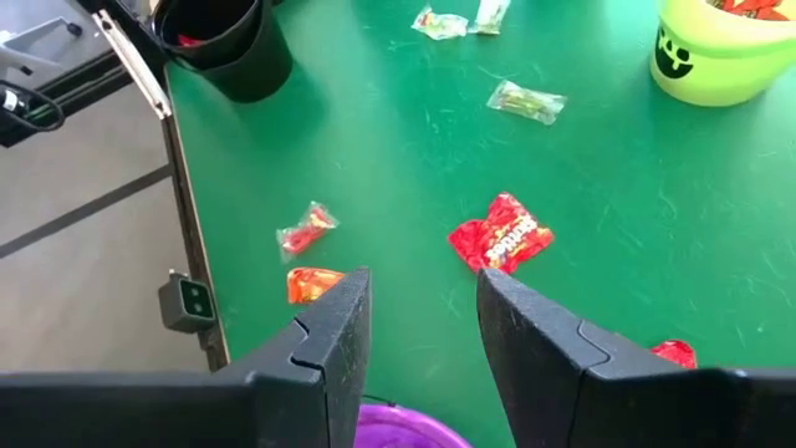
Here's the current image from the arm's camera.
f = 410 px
How far forward until the jaws are level with the round purple plastic basket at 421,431?
A) 142 mm
B) 77 mm
=> B) 77 mm
To aim straight at the round purple plastic basket, how far up or down in the gripper's own frame should the gripper travel?
A) 137 mm down
B) 137 mm up
=> A) 137 mm down
How far in front of the tool tip does the red candy bag at 495,242 sit along the approach axis, ignoring sideways offset?
A) 397 mm
B) 262 mm
C) 114 mm
D) 173 mm
=> B) 262 mm
On which side, left or right, of the fingers is the red candy bag at 495,242?
A) right
B) left
=> A) right
Right or left: which way to slide the gripper toward the red packet at 311,280?
A) left
B) right
=> A) left
